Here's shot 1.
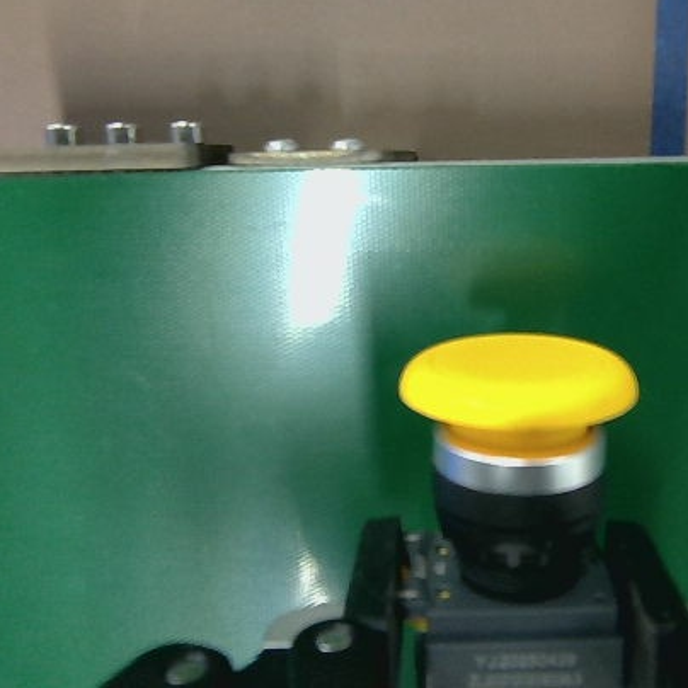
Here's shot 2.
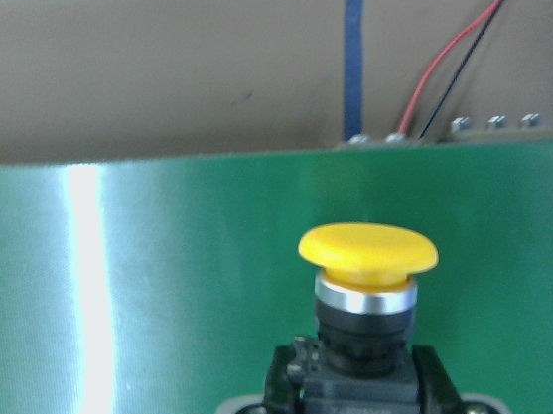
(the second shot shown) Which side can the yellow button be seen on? Right
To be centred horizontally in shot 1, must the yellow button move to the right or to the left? Left
